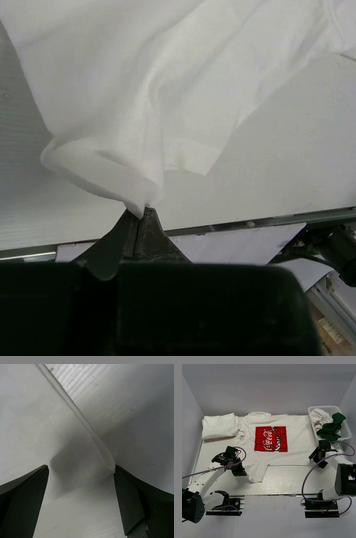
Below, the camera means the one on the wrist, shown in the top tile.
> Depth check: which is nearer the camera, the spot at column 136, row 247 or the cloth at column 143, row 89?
The spot at column 136, row 247
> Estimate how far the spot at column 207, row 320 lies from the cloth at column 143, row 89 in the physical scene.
164mm
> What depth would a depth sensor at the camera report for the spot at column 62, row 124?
171mm
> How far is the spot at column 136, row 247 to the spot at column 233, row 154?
197mm
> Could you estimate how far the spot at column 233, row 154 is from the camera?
272mm
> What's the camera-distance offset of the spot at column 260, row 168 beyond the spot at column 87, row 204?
83mm
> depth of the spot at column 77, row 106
167mm
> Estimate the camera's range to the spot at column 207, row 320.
30mm
